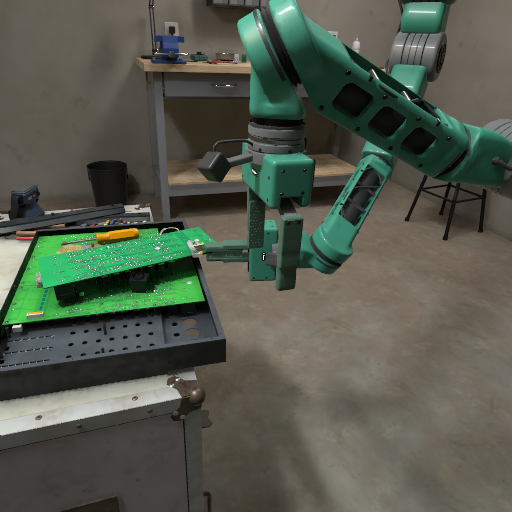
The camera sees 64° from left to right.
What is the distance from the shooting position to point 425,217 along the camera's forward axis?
2.76 meters

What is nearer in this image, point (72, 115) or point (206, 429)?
point (206, 429)

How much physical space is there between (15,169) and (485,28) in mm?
3016

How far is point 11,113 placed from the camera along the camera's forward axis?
248.4cm

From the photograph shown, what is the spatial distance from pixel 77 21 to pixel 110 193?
0.99 meters

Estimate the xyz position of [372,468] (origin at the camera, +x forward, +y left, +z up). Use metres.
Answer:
(1.096, -0.309, -0.564)

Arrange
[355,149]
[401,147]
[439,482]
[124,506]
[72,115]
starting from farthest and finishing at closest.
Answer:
[355,149] > [72,115] > [439,482] > [124,506] > [401,147]

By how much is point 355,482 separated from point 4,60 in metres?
2.73

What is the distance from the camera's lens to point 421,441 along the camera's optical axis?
1.18 m

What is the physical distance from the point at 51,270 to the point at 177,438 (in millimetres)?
350

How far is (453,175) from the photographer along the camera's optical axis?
0.51 meters

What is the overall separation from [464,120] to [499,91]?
0.29 metres

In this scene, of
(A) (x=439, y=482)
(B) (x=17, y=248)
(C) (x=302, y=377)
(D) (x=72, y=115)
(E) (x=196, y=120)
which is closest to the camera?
(B) (x=17, y=248)

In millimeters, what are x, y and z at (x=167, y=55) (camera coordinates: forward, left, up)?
(2004, 429, 973)

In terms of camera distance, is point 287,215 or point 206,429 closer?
point 287,215

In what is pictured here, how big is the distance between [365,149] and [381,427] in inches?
31.86

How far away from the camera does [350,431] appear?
1.20m

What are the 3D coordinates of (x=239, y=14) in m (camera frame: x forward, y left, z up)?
(2.628, 0.105, 1.537)

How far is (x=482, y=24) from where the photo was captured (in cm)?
248.4

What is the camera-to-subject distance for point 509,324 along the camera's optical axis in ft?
5.59

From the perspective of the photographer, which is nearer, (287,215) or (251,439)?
(287,215)

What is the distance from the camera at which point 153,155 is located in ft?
9.06

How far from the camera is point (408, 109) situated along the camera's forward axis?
45.1 centimetres
